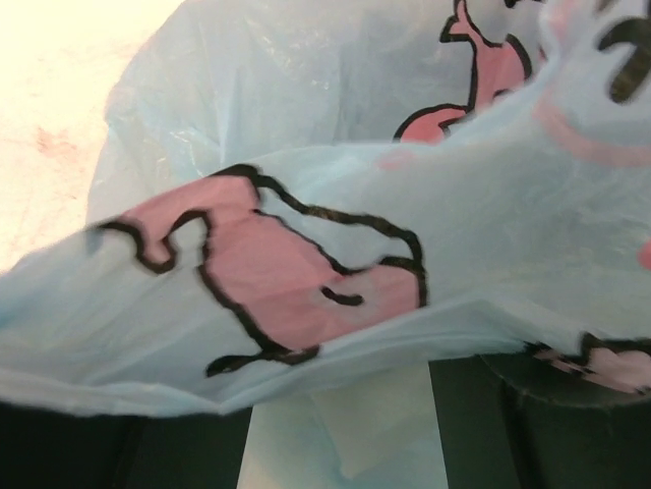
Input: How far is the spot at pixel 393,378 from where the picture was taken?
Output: 19.5 cm.
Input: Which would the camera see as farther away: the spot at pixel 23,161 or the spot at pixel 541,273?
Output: The spot at pixel 23,161.
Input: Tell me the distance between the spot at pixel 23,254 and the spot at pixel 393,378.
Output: 18.3 cm.
